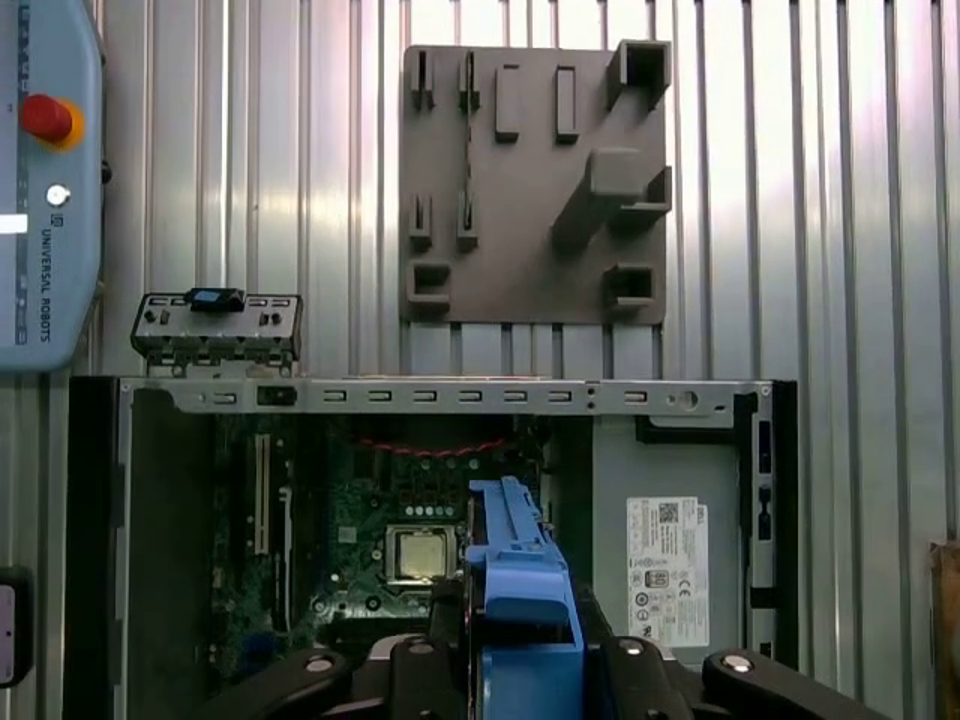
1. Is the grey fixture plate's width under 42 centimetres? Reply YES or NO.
YES
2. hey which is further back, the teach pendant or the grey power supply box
the teach pendant
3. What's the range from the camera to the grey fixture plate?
45.7 centimetres
